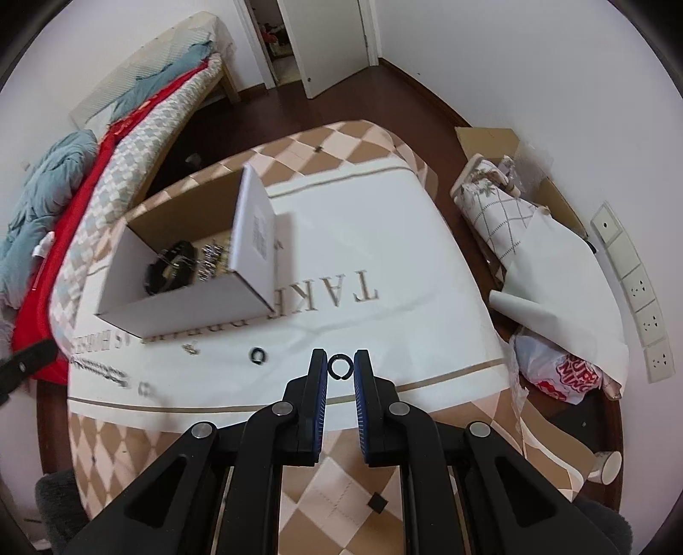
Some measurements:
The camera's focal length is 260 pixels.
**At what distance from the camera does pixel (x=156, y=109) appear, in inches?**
27.5 in

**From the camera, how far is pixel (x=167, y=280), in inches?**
10.3 in

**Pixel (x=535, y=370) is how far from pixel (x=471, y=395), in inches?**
18.4 in

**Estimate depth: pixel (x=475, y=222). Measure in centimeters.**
57.2 cm

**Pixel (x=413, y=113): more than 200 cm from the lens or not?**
No

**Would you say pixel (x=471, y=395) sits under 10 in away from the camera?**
Yes

